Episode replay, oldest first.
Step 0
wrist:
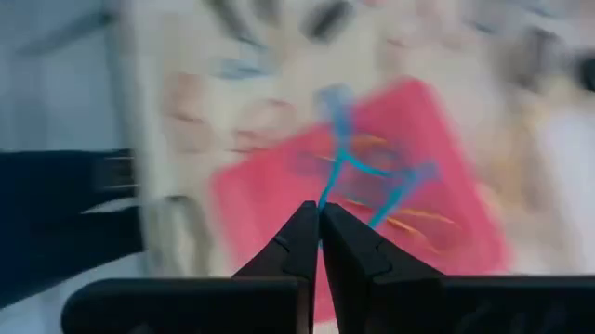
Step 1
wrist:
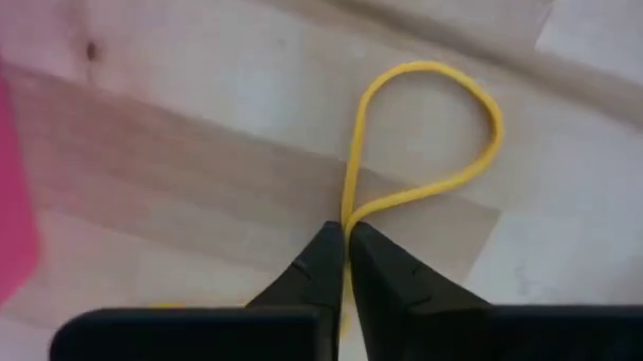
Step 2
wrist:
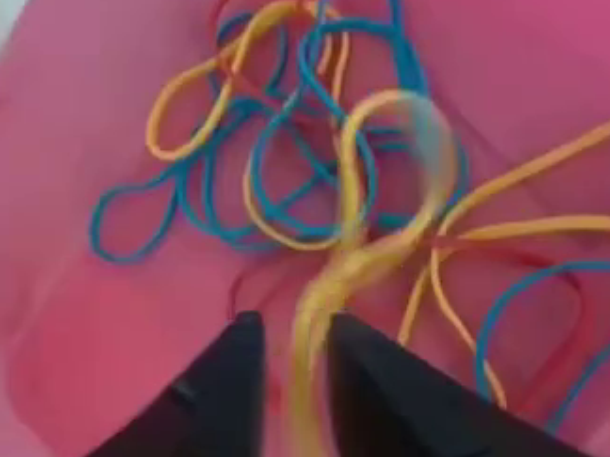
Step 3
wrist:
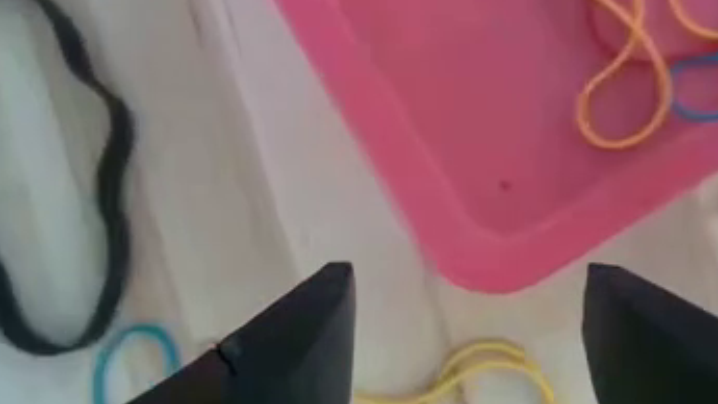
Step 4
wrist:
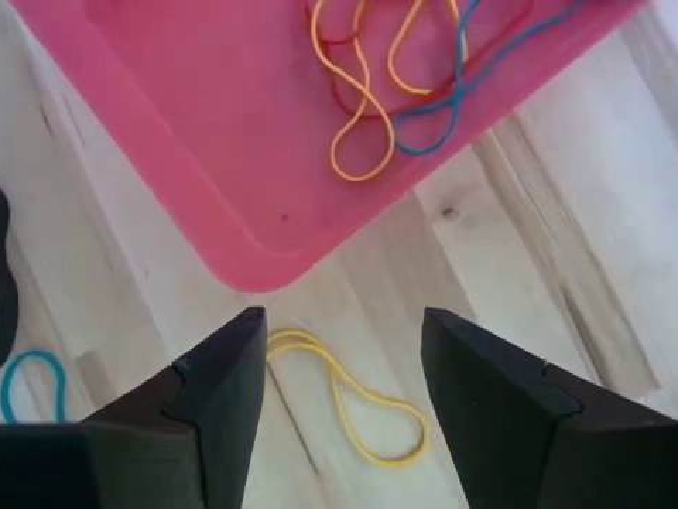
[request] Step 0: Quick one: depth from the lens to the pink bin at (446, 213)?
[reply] 321 millimeters
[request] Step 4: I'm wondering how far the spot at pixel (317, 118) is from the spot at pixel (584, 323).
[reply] 150 millimeters
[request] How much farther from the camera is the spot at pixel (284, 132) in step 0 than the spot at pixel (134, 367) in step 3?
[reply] 141 millimeters
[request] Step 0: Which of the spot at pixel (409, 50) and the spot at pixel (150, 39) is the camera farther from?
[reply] the spot at pixel (150, 39)
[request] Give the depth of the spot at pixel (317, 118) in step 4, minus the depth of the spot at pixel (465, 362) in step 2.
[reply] 32 millimeters
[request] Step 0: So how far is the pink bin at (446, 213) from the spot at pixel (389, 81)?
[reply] 160 millimeters
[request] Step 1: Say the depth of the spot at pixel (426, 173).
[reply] 91 millimeters
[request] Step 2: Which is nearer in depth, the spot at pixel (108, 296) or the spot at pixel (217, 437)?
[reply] the spot at pixel (217, 437)
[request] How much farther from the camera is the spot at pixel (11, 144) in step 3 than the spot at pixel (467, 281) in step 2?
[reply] 83 millimeters
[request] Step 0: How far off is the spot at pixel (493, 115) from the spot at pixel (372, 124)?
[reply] 122 millimeters
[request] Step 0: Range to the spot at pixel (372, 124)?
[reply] 350 millimeters
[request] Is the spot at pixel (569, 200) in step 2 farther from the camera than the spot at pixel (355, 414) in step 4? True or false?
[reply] false
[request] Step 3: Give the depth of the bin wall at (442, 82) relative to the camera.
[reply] 227 millimeters
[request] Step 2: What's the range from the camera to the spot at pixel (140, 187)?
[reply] 216 millimeters
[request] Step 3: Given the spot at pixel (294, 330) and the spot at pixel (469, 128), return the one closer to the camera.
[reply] the spot at pixel (294, 330)
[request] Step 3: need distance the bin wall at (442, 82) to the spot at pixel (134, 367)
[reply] 147 millimeters
